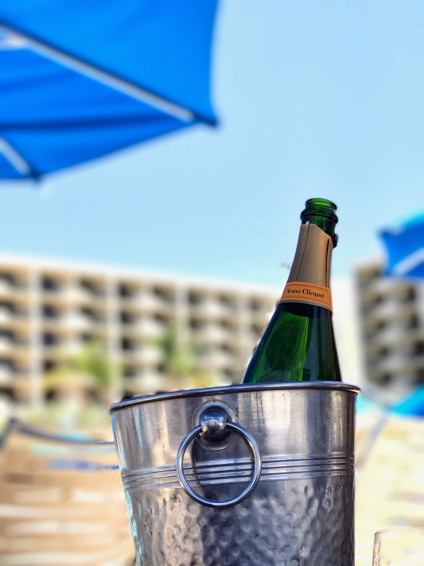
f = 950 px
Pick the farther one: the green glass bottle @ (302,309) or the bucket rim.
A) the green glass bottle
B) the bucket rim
A)
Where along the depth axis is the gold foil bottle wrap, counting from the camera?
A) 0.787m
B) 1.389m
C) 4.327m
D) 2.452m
A)
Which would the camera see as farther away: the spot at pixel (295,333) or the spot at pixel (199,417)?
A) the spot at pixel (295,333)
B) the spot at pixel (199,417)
A)
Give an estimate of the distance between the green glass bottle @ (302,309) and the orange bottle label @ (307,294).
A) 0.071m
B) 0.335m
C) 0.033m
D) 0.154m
A)
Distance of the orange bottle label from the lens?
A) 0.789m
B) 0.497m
A)
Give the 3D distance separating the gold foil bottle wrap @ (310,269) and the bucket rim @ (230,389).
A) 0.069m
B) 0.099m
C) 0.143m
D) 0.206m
C)
